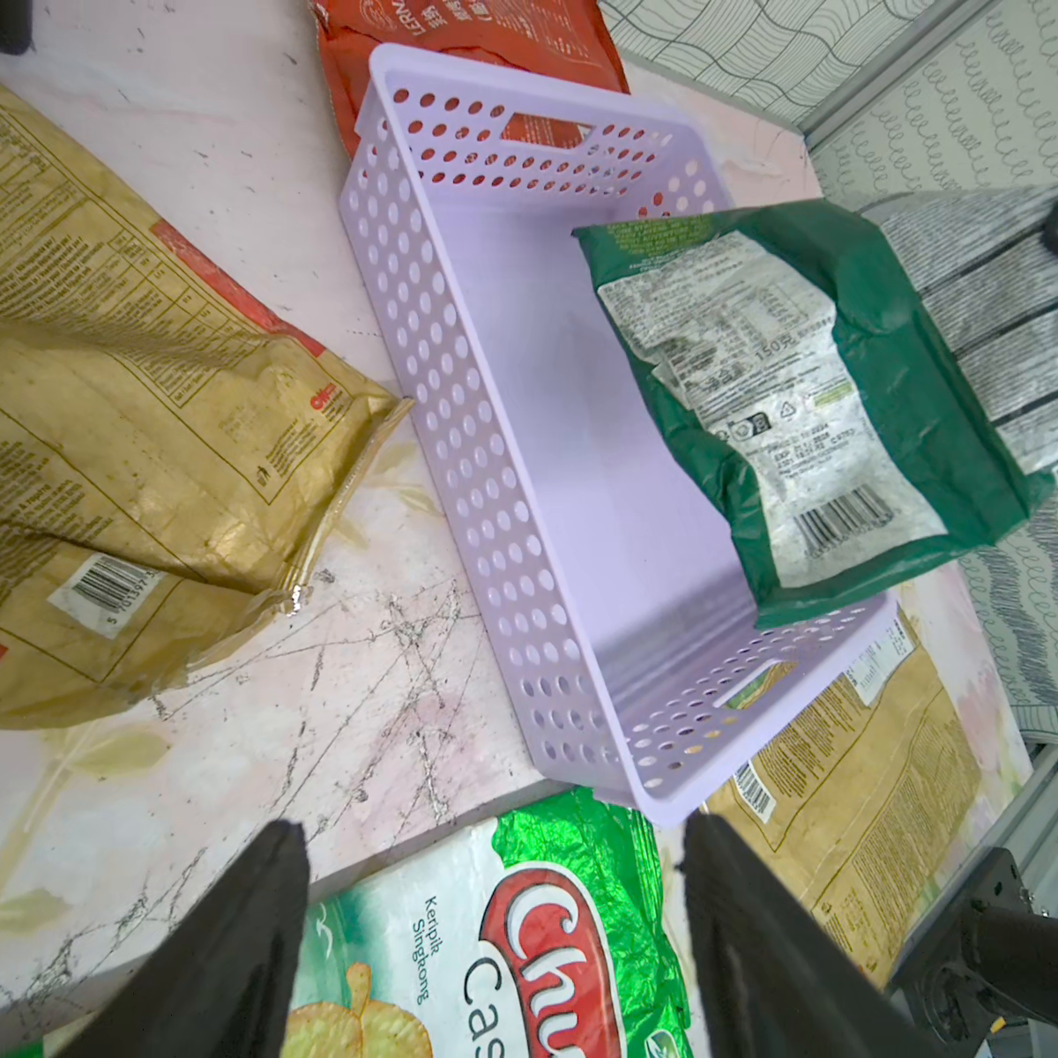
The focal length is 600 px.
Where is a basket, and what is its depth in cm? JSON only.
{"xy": [650, 685], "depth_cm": 35.3}
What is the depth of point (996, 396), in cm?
23.5
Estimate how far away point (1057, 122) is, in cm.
59.3
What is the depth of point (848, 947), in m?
0.361
